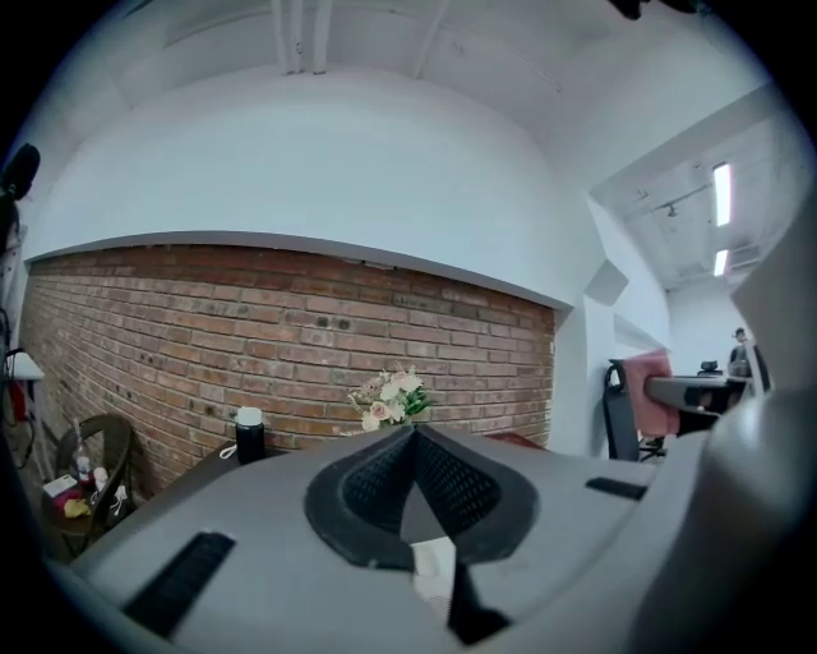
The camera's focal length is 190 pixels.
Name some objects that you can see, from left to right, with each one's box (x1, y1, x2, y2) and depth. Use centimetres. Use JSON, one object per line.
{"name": "black bottle", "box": [236, 407, 266, 465], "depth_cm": 37.9}
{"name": "white flower bouquet", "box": [349, 367, 431, 432], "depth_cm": 41.2}

